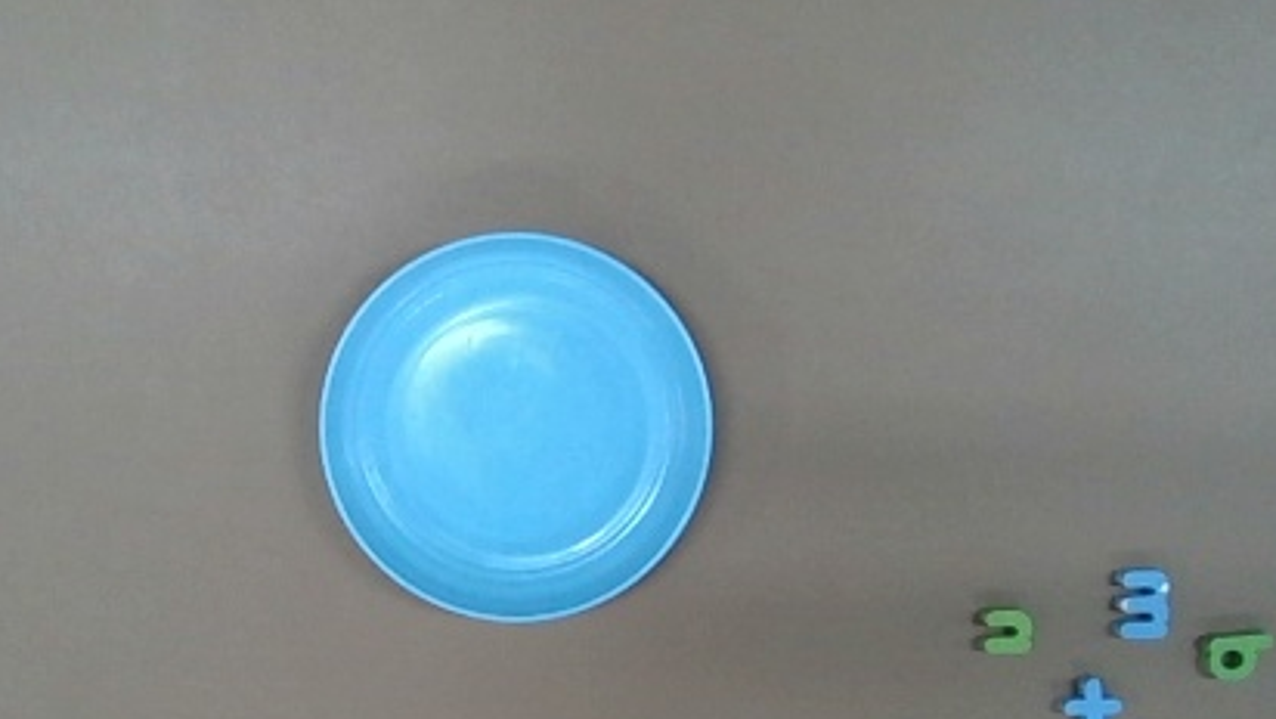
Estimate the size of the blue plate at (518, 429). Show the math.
Real size ≈ 20.1 cm
Edge pixels: (320, 427), (713, 427)
Apparent size = 713 - 320 = 393 px
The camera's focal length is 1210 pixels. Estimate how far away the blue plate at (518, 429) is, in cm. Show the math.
Distance from the camera = focal length × real size / apparent size = 1210 × 20.1 / 393 = 61.9 cm
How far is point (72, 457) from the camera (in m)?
0.652
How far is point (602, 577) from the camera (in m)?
0.625
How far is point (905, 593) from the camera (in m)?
0.638
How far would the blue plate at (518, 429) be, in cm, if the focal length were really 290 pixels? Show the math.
Distance from the camera = focal length × real size / apparent size = 290 × 20.1 / 393 = 14.8 cm
